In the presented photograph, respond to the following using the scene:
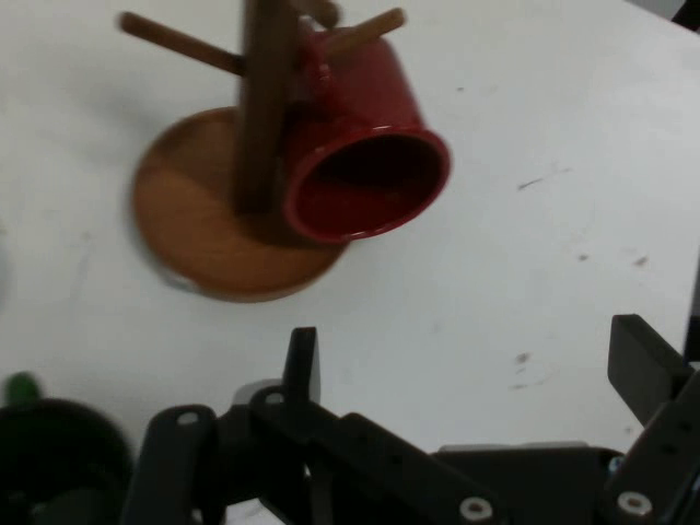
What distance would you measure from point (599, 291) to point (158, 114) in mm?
338

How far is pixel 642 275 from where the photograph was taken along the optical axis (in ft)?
1.61

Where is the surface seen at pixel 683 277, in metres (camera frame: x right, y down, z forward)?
(0.248, 0.012, 0.499)

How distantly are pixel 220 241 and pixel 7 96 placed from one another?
7.17 inches

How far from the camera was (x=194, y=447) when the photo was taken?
11.8 cm

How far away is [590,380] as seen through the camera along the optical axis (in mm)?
442

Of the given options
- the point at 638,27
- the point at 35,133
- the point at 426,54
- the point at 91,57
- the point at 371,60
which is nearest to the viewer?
the point at 371,60

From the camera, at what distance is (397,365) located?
41.7 cm

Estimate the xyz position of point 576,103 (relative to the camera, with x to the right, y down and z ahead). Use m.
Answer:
(0.190, -0.133, 0.561)

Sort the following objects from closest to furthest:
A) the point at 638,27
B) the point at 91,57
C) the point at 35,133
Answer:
the point at 35,133 < the point at 91,57 < the point at 638,27

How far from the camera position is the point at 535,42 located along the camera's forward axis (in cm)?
58.4

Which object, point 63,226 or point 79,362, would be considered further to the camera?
point 63,226

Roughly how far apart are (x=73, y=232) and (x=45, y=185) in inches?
1.55

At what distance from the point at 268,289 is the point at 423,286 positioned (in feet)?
0.36

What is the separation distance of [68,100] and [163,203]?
11.4cm

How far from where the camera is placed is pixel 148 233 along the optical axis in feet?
1.33

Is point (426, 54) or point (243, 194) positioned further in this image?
point (426, 54)

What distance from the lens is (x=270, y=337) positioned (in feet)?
1.34

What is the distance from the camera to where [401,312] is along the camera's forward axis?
1.429 ft

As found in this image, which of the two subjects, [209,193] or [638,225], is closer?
[209,193]

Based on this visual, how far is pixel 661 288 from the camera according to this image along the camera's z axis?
489 millimetres

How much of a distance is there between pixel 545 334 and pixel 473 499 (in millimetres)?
375

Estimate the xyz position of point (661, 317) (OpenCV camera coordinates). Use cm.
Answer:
(22.2, 4.0, 47.7)
